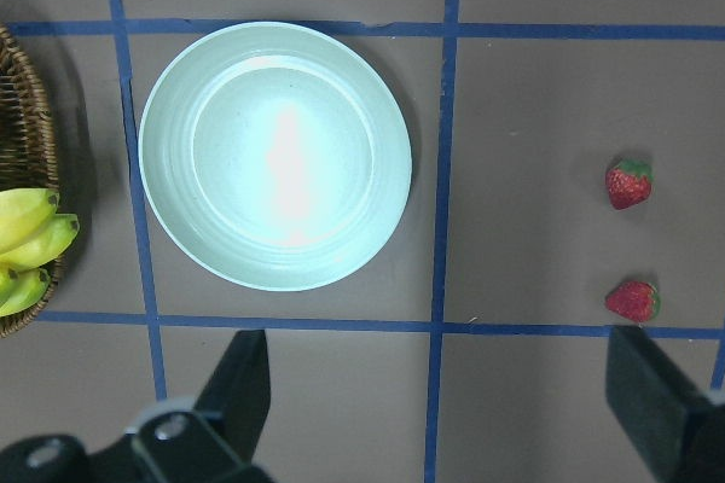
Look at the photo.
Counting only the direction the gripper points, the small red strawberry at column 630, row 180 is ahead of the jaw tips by 25.6 cm.
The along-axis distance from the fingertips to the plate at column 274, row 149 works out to 27.2 cm.
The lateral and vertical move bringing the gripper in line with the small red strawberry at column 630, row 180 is 15.0 cm to the right and 0.3 cm up.
